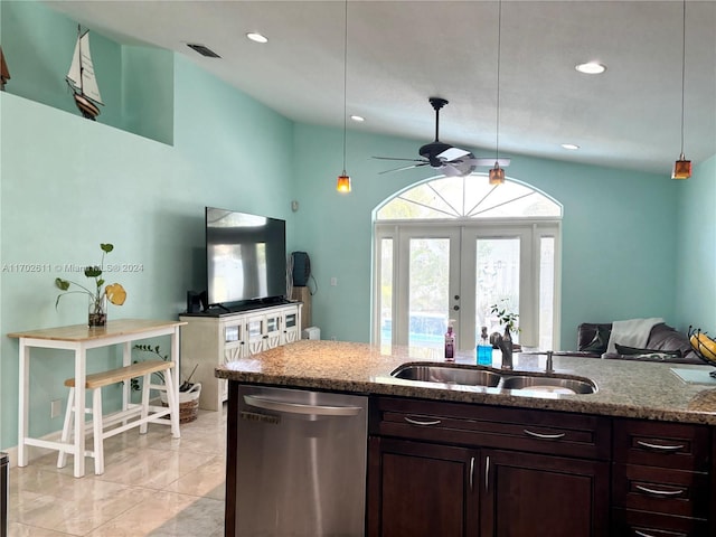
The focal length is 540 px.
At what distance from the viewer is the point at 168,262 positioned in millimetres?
5176

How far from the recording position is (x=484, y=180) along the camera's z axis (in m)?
6.94

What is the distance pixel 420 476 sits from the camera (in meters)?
2.20

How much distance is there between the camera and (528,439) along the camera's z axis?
206cm

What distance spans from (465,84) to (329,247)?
3.69 meters

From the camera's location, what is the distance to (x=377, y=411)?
2270mm

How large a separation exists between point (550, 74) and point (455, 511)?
274 centimetres

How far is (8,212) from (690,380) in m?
4.07

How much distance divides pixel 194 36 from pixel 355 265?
3.68m

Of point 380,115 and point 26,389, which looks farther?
point 380,115

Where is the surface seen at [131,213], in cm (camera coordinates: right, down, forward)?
(-196, -48, 470)

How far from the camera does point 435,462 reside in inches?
86.0

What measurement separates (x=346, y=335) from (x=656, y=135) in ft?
14.4

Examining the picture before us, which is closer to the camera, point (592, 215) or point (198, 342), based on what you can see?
point (198, 342)

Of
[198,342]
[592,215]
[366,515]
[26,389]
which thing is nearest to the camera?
[366,515]

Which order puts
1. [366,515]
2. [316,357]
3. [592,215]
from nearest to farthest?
[366,515], [316,357], [592,215]

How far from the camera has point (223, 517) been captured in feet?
9.80

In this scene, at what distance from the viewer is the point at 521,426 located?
2074mm

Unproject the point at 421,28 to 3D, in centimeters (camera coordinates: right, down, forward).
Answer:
(38, -144, 325)

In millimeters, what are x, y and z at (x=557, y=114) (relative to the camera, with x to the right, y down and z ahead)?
(1636, -1260, 4453)

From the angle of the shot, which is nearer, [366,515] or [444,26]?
[366,515]

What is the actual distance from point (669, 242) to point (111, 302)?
5.86 m

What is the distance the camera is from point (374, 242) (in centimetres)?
740
